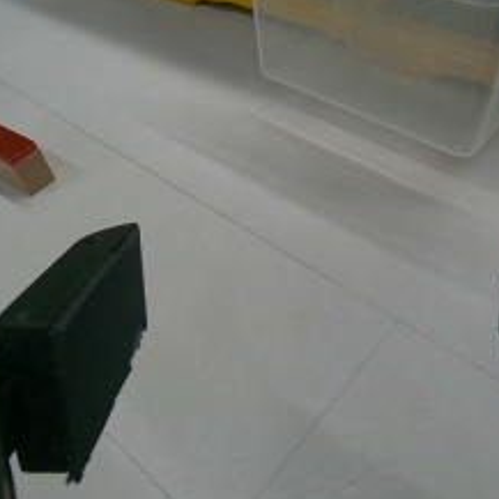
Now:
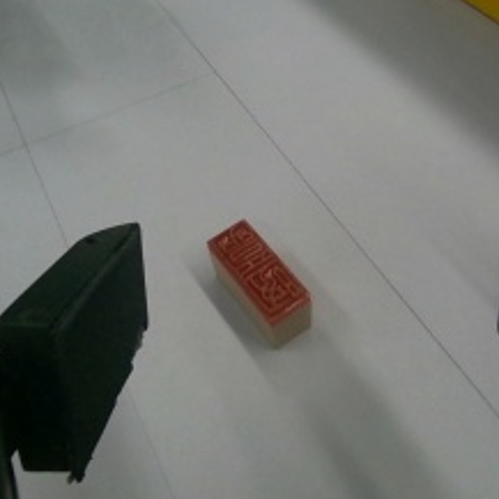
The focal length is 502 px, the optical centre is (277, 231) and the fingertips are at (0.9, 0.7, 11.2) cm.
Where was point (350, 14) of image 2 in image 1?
[85, 19]
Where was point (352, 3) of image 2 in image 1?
[86, 13]
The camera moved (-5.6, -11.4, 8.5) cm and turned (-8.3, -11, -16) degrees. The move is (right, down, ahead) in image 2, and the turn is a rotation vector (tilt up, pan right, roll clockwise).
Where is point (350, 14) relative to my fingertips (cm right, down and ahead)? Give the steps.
Same point in image 1: (85, 19)
Lens distortion: small
Without the rotation = (85, 19) rotated by (8.3, 11, 16) degrees = (254, -95)
Shift in y = -95 - 14 = -109 px
Pixels from centre = -95 - 231 = -326 px
Depth = (focal length · move down - pixels from centre · move ahead) / shift = (502 · (-11.4) - (-326) · 8.5) / (-109) = (-5722.8 - (-2771)) / (-109) = -2951.8 / (-109) = 27.1 cm
Right of the camera = (x - centre x) · depth / focal length = (350 - 277) · 27.1 / 502 = 3.9 cm
Down from the camera = (y - centre y) · depth / focal length = (14 - 231) · 27.1 / 502 = -11.7 cm
From the fingertips = (right, down, depth) - fingertips = (3.9, -11.7, 27.1) - (0.9, 0.7, 11.2) = (3.0, -12.4, 15.9) cm
Between the fingers? no
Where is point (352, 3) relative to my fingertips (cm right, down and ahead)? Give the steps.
Same point in image 1: (86, 13)
Lens distortion: small
Without the rotation = (86, 13) rotated by (8.3, 11, 16) degrees = (257, -101)
Shift in y = -101 - 3 = -104 px
Pixels from centre = -101 - 231 = -332 px
Depth = (focal length · move down - pixels from centre · move ahead) / shift = (502 · (-11.4) - (-332) · 8.5) / (-104) = (-5722.8 - (-2822)) / (-104) = -2900.8 / (-104) = 27.9 cm
Right of the camera = (x - centre x) · depth / focal length = (352 - 277) · 27.9 / 502 = 4.2 cm
Down from the camera = (y - centre y) · depth / focal length = (3 - 231) · 27.9 / 502 = -12.7 cm
From the fingertips = (right, down, depth) - fingertips = (4.2, -12.7, 27.9) - (0.9, 0.7, 11.2) = (3.3, -13.4, 16.7) cm
Between the fingers? no
